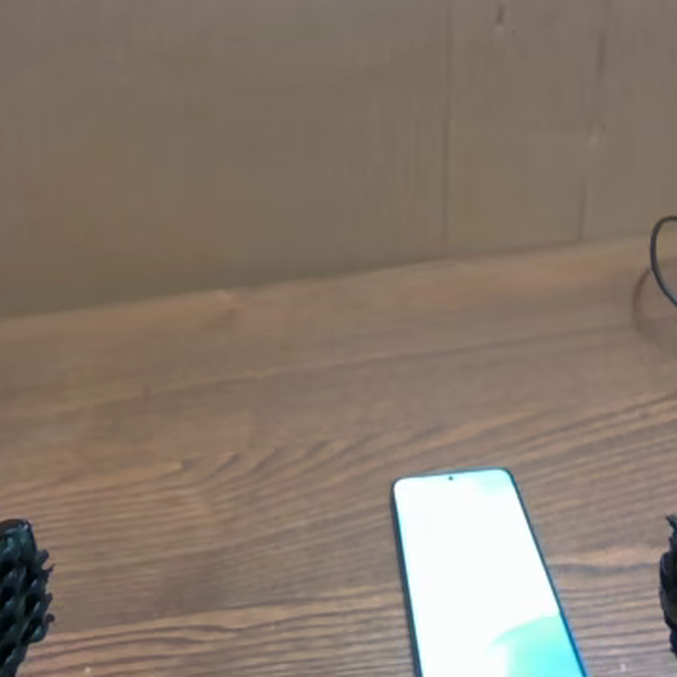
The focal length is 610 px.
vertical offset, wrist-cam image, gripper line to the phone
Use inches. Down by 7 inches
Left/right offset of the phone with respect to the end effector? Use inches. Right by 3 inches
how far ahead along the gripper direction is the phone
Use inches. Roughly 6 inches
